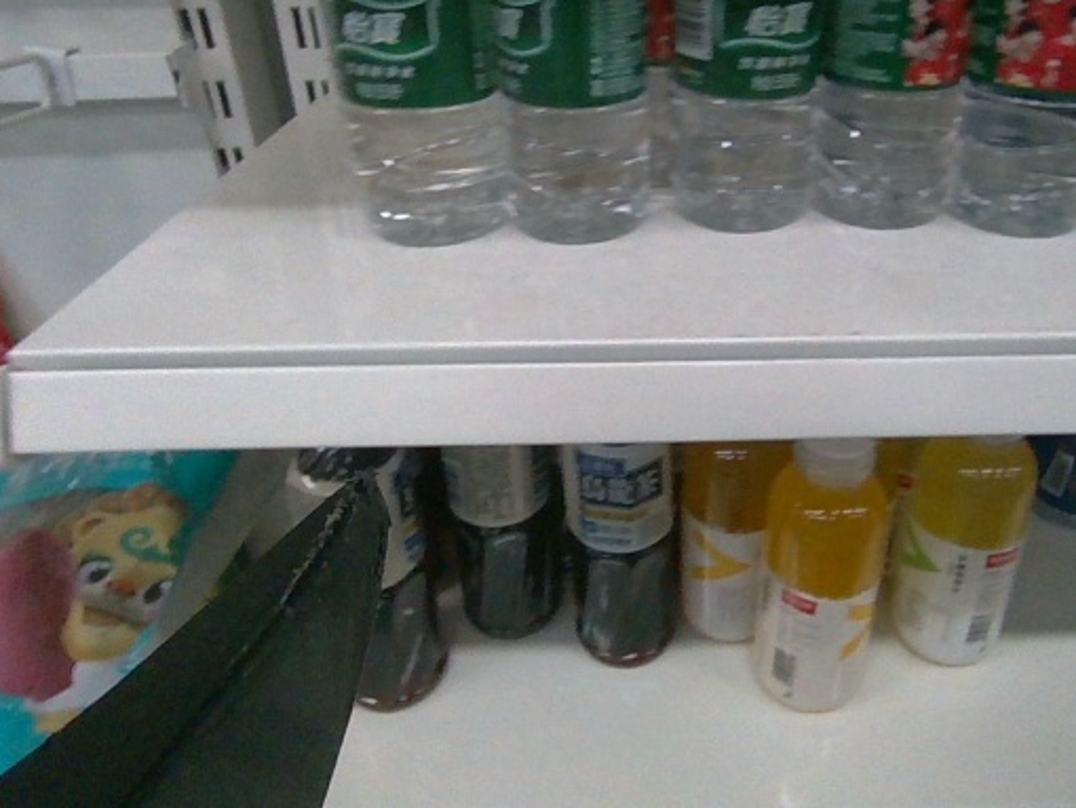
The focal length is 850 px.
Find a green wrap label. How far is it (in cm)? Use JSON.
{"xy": [747, 7], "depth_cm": 32.4}
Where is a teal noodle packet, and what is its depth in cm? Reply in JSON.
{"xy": [72, 543], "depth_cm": 48.2}
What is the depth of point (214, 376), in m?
0.29
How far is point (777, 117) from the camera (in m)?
0.35
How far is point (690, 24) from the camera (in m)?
0.34
